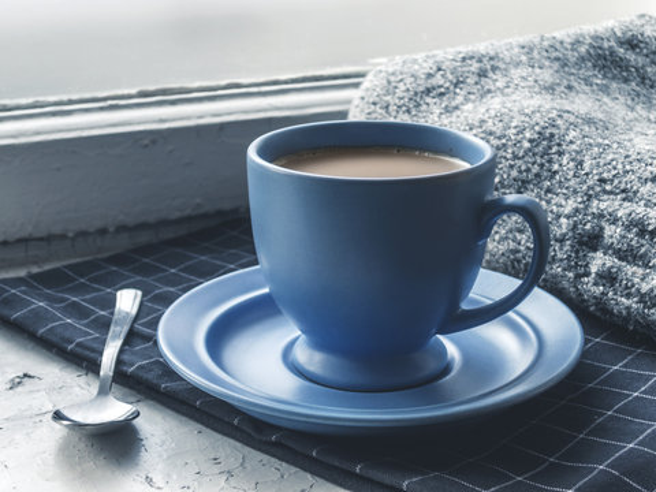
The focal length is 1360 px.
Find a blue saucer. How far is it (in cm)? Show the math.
Location: (276, 394)
Edge pixels: (161, 353), (571, 365)
Size in pixels = sqrt((571 - 161)**2 + (365 - 353)**2) = 410 px
Actual size ~ 15.2 cm
Distance = focal length * actual size / size in pixels = 1360 * 15.2 / 410 = 50.4 cm
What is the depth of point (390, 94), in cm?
63.9
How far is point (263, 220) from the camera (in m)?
0.489
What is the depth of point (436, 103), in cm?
63.1
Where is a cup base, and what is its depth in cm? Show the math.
Location: (371, 368)
Edge pixels: (294, 365), (444, 366)
Size in pixels = sqrt((444 - 294)**2 + (366 - 365)**2) = 150 px
Actual size ~ 5.5 cm
Distance = focal length * actual size / size in pixels = 1360 * 5.5 / 150 = 49.9 cm
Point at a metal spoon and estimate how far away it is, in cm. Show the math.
Location: (103, 399)
Edge pixels: (89, 432), (133, 289)
Size in pixels = sqrt((133 - 89)**2 + (432 - 289)**2) = 150 px
Actual size ~ 5.5 cm
Distance = focal length * actual size / size in pixels = 1360 * 5.5 / 150 = 49.9 cm
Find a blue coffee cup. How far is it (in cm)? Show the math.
Location: (379, 252)
Edge pixels: (250, 211), (524, 295)
Size in pixels = sqrt((524 - 250)**2 + (295 - 211)**2) = 287 px
Actual size ~ 10.1 cm
Distance = focal length * actual size / size in pixels = 1360 * 10.1 / 287 = 47.9 cm
